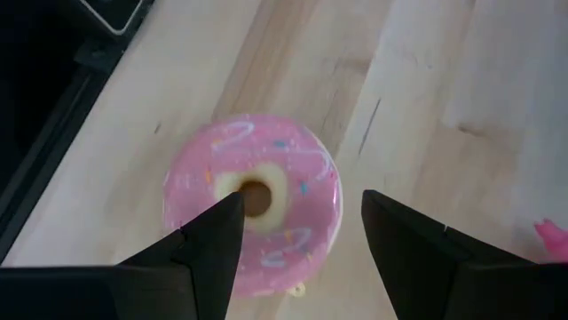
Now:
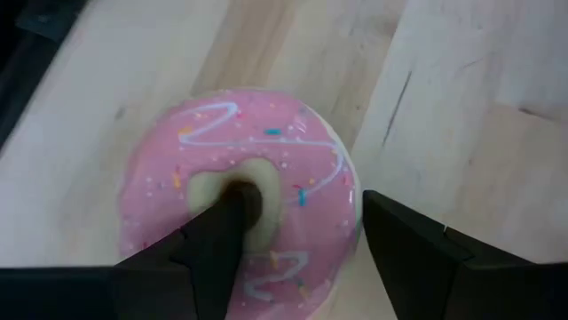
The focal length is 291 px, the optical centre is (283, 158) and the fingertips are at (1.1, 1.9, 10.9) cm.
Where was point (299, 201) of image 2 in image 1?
[301, 192]
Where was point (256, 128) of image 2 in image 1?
[267, 141]
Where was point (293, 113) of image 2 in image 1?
[294, 130]
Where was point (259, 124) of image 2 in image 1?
[270, 138]
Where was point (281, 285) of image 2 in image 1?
[292, 254]
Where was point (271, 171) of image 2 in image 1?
[278, 171]
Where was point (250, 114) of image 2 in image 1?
[263, 131]
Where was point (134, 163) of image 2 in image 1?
[177, 163]
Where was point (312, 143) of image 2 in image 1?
[308, 152]
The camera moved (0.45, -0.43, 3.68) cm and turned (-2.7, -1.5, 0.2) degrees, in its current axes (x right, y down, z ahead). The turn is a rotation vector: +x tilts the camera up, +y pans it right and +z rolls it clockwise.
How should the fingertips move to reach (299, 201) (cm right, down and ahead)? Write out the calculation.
In image 1: (301, 192)
Lens distortion: small
With the camera's turn undone = (301, 192) rotated by (2.7, 1.5, -0.2) degrees = (309, 178)
Disparity in y = 178 - 201 = -23 px
Pixels from centre = 178 - 158 = 20 px
Depth = (focal length * move down - pixels from centre * move ahead) / disparity = (291 * (-0.43) - 20 * 3.68) / (-23) = (-125.13 - 73.6) / (-23) = -198.73 / (-23) = 8.6 cm
Right of the camera = (x - centre x) * depth / focal length = (299 - 283) * 8.6 / 291 = 0.5 cm
Down from the camera = (y - centre y) * depth / focal length = (201 - 158) * 8.6 / 291 = 1.3 cm
From the fingertips = (right, down, depth) - fingertips = (0.5, 1.3, 8.6) - (1.1, 1.9, 10.9) = (-0.6, -0.6, -2.3) cm
Between the fingers? maybe
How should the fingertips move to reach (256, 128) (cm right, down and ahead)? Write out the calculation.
In image 1: (267, 141)
Lens distortion: small
With the camera's turn undone = (267, 141) rotated by (2.7, 1.5, -0.2) degrees = (275, 127)
Disparity in x = 275 - 256 = 19 px
Pixels from centre = 275 - 283 = -8 px
Depth = (focal length * move right - pixels from centre * move ahead) / disparity = (291 * 0.45 - (-8) * 3.68) / 19 = (130.95 - (-29.44)) / 19 = 160.39 / 19 = 8.4 cm
Right of the camera = (x - centre x) * depth / focal length = (256 - 283) * 8.4 / 291 = -0.8 cm
Down from the camera = (y - centre y) * depth / focal length = (128 - 158) * 8.4 / 291 = -0.9 cm
From the fingertips = (right, down, depth) - fingertips = (-0.8, -0.9, 8.4) - (1.1, 1.9, 10.9) = (-1.9, -2.8, -2.5) cm
Between the fingers? no
